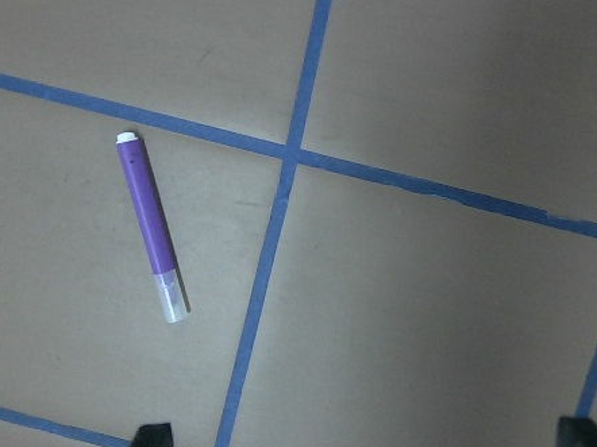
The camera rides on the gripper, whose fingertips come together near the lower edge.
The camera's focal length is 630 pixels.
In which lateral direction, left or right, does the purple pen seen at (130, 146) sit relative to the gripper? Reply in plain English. For the purple pen, it's left.
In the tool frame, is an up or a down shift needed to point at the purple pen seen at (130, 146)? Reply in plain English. It's up.
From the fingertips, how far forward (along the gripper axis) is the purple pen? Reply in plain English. Around 26.6 centimeters to go.
